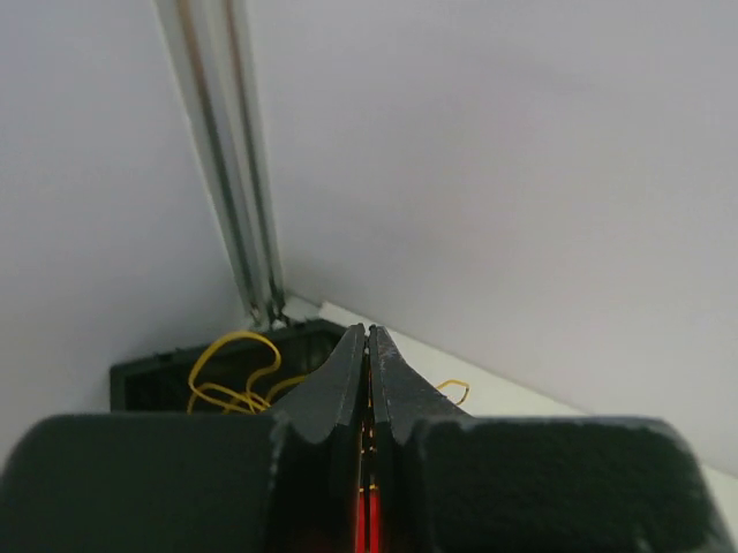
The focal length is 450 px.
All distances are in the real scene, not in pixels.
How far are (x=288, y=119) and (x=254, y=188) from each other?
2.72 inches

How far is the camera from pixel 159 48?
0.223 metres

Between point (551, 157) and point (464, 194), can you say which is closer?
point (551, 157)

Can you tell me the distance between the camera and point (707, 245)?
0.217 meters

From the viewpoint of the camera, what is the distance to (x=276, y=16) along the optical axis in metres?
0.219

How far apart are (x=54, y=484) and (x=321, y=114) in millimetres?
250

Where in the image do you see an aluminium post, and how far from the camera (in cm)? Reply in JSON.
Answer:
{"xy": [225, 150], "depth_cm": 28.7}

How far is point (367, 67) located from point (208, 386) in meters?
0.235

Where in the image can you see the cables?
(234, 398)

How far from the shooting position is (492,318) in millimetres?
334

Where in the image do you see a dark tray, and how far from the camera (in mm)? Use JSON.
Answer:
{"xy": [145, 386], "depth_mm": 298}

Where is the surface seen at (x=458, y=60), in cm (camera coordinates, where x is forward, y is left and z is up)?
(19.9, -4.0, 10.0)

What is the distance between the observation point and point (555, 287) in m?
0.283

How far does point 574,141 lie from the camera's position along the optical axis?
0.673ft

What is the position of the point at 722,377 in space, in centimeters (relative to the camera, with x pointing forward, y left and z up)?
(28.1, -22.5, -5.8)

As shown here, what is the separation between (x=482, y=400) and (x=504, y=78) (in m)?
0.263

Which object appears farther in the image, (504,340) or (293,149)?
(504,340)

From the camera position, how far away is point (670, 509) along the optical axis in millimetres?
29

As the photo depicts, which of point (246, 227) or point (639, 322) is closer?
point (639, 322)

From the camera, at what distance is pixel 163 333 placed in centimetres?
32.8
